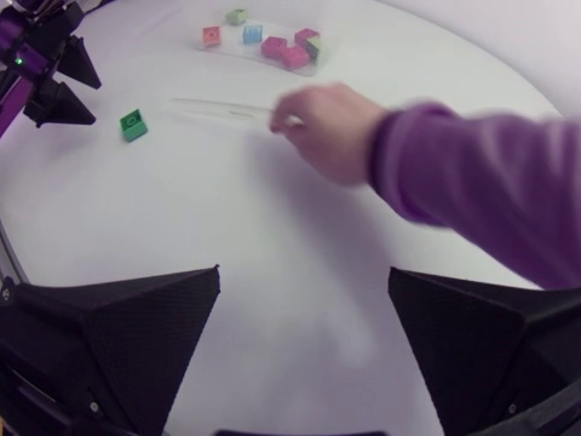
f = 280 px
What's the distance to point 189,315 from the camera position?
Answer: 81 mm
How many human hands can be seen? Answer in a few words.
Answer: Just one hand
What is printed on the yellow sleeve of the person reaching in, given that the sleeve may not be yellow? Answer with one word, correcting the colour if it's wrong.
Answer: Purple
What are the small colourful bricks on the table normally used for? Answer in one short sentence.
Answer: They are toys that are stuck together to build things.
